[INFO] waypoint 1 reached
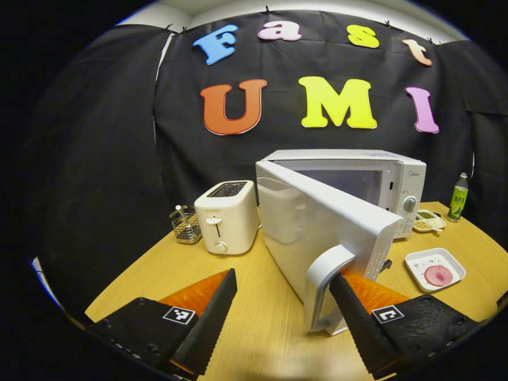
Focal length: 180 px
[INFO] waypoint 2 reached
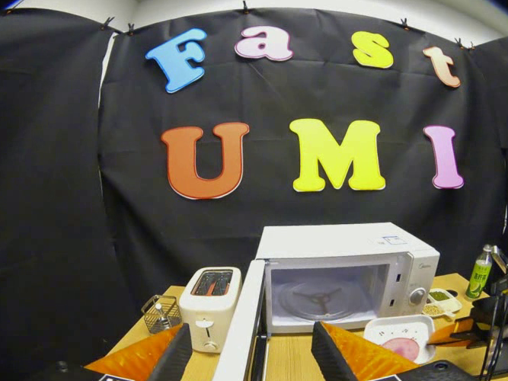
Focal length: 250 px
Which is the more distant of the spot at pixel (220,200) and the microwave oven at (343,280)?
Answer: The spot at pixel (220,200)
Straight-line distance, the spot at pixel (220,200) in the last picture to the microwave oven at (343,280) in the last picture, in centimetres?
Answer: 48.7 cm
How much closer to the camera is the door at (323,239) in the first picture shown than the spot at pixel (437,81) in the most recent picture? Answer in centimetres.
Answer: 58.5 cm
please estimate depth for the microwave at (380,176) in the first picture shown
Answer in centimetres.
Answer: 34.9 cm
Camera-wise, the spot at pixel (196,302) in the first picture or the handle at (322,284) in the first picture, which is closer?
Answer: The spot at pixel (196,302) in the first picture
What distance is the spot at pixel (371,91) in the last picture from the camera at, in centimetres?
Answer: 79.2 cm
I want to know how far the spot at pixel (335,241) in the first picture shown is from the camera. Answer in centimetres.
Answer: 13.6 cm
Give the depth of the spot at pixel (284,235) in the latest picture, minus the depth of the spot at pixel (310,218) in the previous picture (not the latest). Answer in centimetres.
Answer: 42.1 cm
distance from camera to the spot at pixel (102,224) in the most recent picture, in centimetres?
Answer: 73.5 cm
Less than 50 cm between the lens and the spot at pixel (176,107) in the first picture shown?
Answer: No
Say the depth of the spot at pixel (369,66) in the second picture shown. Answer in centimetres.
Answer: 78.4 cm
